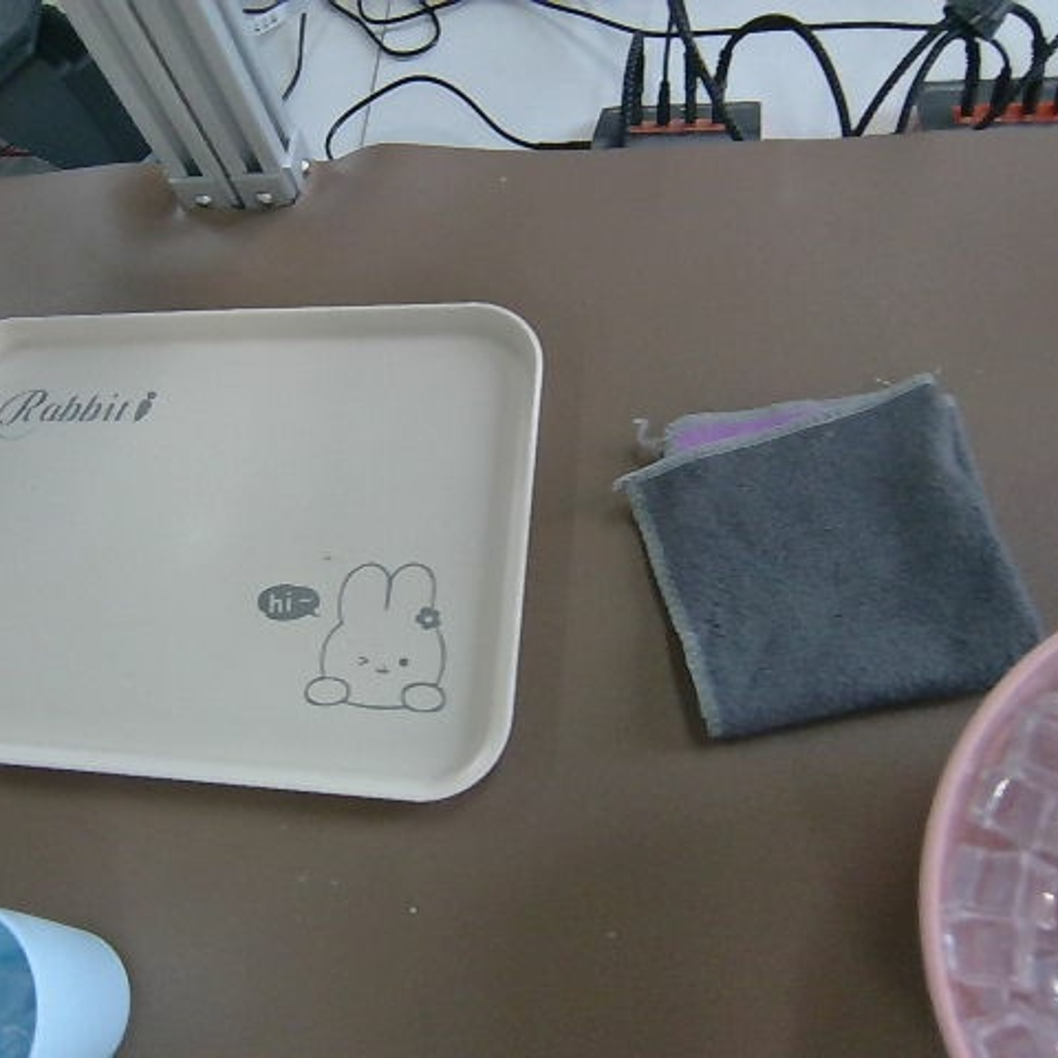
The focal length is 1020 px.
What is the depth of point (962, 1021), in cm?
29.6
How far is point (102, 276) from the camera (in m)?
0.535
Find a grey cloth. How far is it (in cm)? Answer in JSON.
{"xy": [838, 574], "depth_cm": 38.9}
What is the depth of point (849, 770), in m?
0.372
